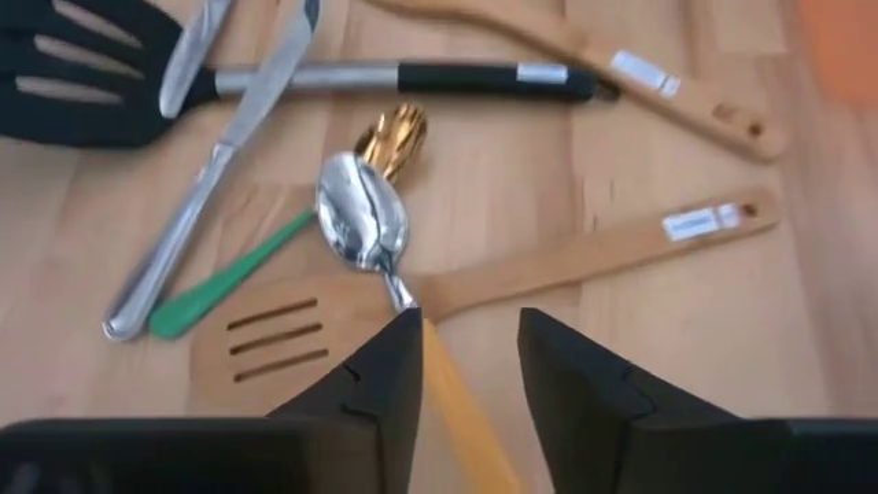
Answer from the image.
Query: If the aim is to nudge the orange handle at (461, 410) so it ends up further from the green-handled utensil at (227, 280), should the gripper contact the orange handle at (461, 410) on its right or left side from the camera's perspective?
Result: Left.
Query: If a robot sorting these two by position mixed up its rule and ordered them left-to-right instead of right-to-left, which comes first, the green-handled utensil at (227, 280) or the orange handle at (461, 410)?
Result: The green-handled utensil.
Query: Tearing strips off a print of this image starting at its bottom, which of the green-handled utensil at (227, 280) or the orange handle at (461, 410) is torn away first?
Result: The orange handle.
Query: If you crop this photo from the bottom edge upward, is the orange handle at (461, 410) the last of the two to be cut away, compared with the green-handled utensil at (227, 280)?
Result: No.
